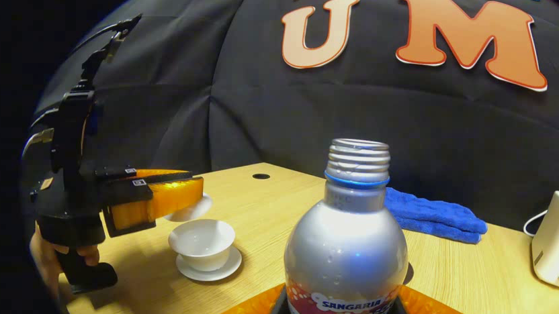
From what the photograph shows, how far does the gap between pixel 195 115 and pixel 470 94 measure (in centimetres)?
87.5

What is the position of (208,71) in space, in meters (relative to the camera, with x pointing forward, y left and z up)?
(0.787, 0.309, 0.401)

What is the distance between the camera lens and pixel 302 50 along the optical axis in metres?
0.52

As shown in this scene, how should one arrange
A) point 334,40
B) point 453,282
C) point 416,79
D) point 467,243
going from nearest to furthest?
point 453,282 → point 467,243 → point 416,79 → point 334,40

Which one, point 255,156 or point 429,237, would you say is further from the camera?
point 255,156

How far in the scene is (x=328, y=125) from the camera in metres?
0.49

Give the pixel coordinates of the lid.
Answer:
(189, 210)

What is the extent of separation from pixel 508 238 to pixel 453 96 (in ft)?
1.02

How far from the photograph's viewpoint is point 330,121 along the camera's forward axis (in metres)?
0.49

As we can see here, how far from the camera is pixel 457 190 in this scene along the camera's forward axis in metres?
0.29

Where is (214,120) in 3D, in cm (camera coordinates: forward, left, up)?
(80.6, 25.7, 16.6)

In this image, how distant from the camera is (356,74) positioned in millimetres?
410

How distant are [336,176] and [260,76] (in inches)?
26.05

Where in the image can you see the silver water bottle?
(343, 261)

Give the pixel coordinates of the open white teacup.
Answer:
(202, 243)

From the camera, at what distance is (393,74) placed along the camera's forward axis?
0.35 meters

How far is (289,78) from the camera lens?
565 mm

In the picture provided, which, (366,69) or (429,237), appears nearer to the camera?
(429,237)

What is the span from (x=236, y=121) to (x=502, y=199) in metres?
0.79

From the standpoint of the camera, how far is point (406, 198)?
0.34m
